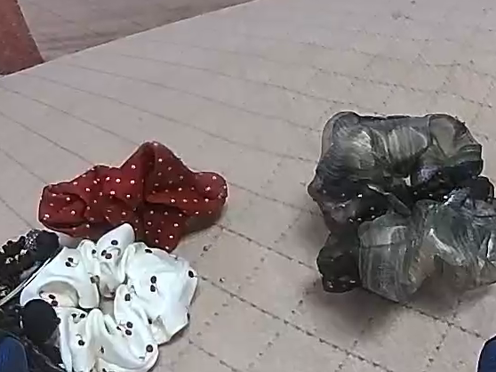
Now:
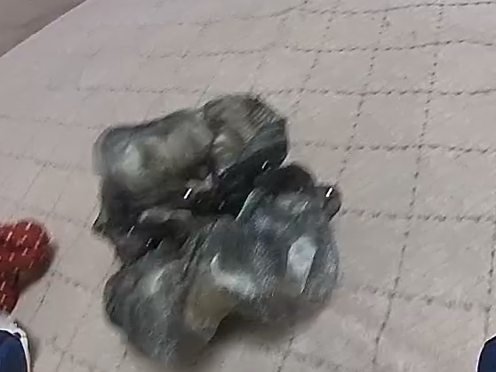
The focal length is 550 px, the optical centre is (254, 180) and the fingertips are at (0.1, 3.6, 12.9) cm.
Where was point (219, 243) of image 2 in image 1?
[435, 221]
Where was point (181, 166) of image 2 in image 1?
[397, 159]
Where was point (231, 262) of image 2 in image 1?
[448, 235]
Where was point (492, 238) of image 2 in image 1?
out of view
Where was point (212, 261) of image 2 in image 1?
[430, 232]
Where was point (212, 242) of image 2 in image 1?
[431, 218]
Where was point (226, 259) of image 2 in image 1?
[442, 233]
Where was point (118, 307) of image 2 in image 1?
[319, 258]
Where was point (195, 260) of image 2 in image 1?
[420, 227]
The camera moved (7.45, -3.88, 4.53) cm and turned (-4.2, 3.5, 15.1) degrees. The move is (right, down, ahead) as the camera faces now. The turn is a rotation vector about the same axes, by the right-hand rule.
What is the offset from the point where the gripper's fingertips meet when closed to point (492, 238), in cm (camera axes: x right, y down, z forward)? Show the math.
Match in image 1: out of view, so can't triangulate
Depth ≈ 18.5 cm
Right of the camera ≈ 8.6 cm
Down from the camera ≈ 2.1 cm
Offset = (right, down, depth) - fingertips = (8.6, 2.1, 18.5) - (0.1, 3.6, 12.9) = (8.5, -1.5, 5.6) cm
Between the fingers? no
